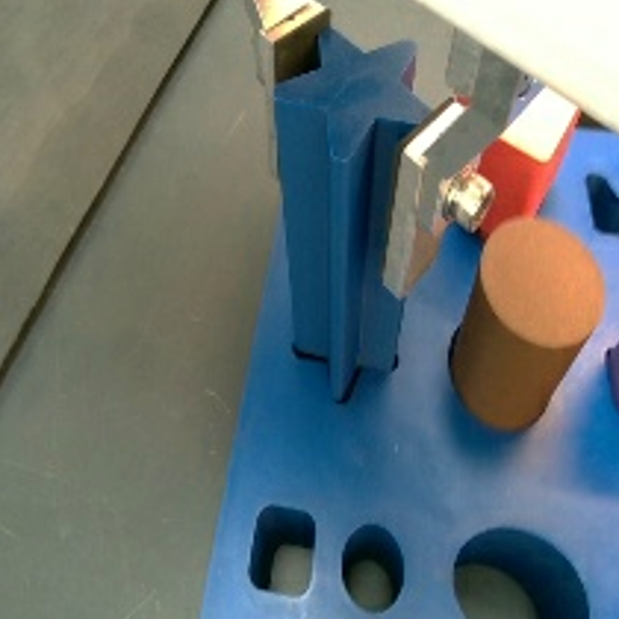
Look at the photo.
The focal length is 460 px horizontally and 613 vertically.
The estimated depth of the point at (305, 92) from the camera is 0.130 m.
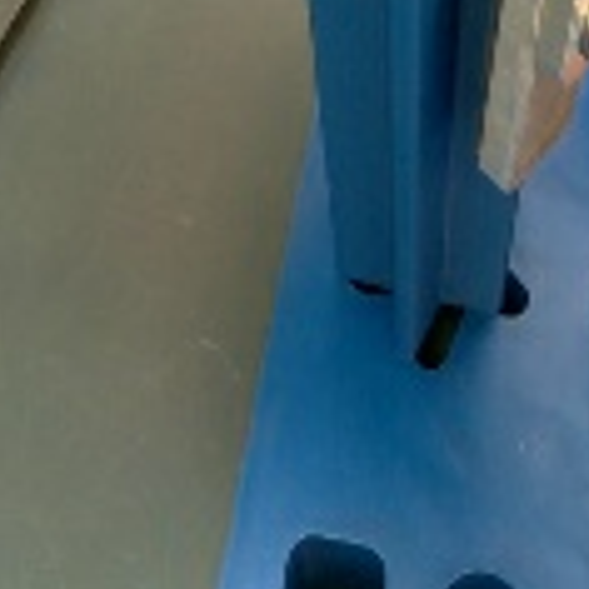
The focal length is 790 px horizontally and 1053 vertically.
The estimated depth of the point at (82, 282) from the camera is 0.278 m.
